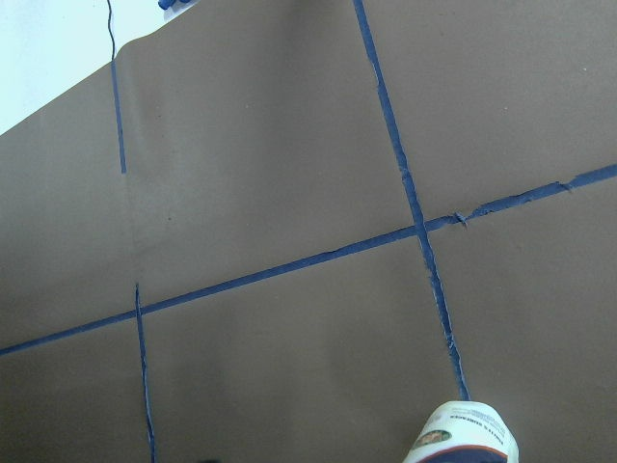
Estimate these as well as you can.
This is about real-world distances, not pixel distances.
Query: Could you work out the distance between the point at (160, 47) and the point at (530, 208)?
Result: Somewhere around 550mm.
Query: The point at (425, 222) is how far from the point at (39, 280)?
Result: Somewhere around 639mm.
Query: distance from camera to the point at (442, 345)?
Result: About 418mm from the camera.
